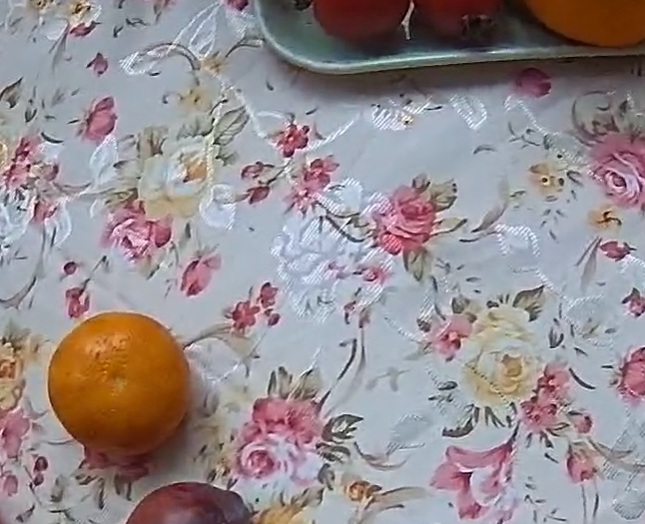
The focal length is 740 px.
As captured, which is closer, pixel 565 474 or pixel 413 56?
pixel 565 474

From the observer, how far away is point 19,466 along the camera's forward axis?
22.2cm

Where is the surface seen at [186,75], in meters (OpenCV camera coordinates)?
(-0.046, -0.067, 0.255)

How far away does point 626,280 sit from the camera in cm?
22.7

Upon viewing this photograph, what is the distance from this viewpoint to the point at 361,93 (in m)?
0.251

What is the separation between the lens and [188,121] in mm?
251

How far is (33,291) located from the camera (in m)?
0.238

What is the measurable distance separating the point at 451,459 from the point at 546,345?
4.6 cm

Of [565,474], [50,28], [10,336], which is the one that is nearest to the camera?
[565,474]

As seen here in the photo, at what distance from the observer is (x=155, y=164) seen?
247 mm

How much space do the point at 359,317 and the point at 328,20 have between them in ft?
0.323

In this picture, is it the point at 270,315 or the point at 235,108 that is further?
the point at 235,108

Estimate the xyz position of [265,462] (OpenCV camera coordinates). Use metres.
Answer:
(-0.017, 0.060, 0.219)

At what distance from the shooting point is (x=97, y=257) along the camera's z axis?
0.239 metres

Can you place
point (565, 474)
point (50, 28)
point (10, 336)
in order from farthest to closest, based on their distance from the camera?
point (50, 28) > point (10, 336) > point (565, 474)

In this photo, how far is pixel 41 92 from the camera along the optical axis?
257mm

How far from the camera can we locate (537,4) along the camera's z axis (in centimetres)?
23.1

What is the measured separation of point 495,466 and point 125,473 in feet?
0.377

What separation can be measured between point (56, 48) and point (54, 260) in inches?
3.29

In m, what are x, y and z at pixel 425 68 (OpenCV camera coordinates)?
(0.037, -0.068, 0.253)

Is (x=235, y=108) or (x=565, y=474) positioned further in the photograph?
(x=235, y=108)

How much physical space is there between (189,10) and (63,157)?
0.072 meters

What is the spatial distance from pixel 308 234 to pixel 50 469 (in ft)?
0.369
